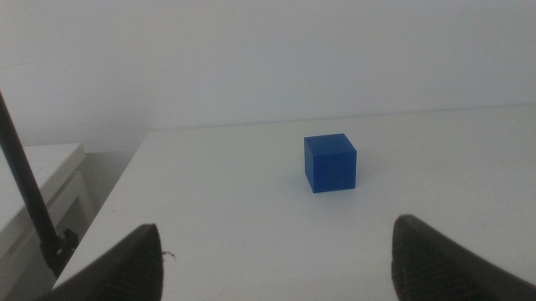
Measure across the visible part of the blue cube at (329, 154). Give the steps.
Real span ≈ 6.5 cm
Opposite edges: (327, 135), (333, 189)
Span in the image = √((333 - 327)² + (189 - 135)²) = 54 px
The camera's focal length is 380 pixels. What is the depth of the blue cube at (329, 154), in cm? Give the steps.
Depth = focal length × real span / span in the image = 380 × 6.5 / 54 = 45.7 cm
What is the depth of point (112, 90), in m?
0.630
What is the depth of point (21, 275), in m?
0.465
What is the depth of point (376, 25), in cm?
58.2
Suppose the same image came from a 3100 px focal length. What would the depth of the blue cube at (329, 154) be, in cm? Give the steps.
Depth = focal length × real span / span in the image = 3100 × 6.5 / 54 = 373.1 cm
